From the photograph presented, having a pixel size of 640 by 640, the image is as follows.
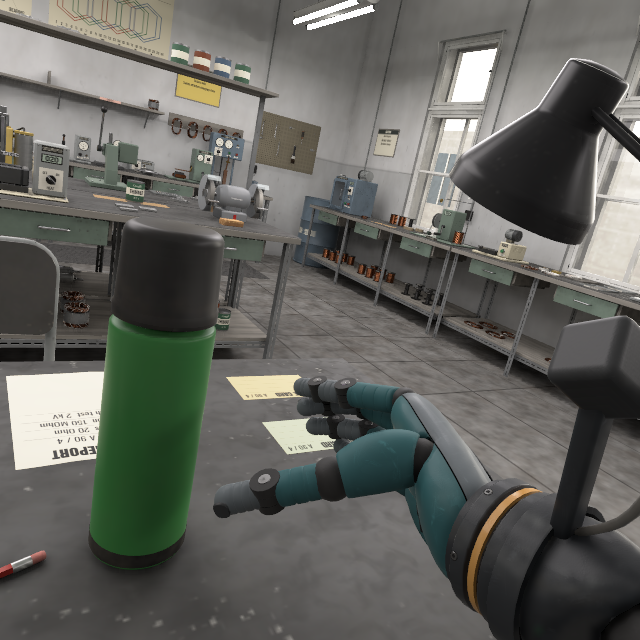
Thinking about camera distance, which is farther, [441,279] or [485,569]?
[441,279]

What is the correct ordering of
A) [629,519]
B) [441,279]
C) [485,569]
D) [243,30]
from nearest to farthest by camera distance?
[629,519], [485,569], [441,279], [243,30]

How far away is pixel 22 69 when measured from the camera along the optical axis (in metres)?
4.860

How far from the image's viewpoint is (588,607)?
0.166 meters

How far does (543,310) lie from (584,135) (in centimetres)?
419.2

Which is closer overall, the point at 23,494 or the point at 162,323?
the point at 162,323

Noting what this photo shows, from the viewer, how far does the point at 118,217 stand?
2.163 meters

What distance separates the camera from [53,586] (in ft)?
1.179

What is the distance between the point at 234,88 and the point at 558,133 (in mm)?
2902

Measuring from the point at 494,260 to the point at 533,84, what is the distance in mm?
1808

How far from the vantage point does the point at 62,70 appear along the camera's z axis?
501.8cm

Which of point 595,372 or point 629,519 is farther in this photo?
point 629,519

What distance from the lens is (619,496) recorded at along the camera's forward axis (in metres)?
2.324

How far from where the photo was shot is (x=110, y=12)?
5.050 metres

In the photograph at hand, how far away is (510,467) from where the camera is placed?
2.379 m

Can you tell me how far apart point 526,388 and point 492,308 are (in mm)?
1280

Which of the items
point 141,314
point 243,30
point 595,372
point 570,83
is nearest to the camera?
point 595,372

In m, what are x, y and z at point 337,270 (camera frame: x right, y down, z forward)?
(0.200, -0.567, 5.706)

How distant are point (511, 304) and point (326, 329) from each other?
1.783 m

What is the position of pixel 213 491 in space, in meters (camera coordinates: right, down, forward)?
(-0.106, 0.171, 0.498)

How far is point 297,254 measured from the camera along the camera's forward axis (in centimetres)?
665.8

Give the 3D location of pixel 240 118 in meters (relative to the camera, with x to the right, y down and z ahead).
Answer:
(-0.963, -2.441, 6.036)

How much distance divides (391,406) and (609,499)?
2.472 meters
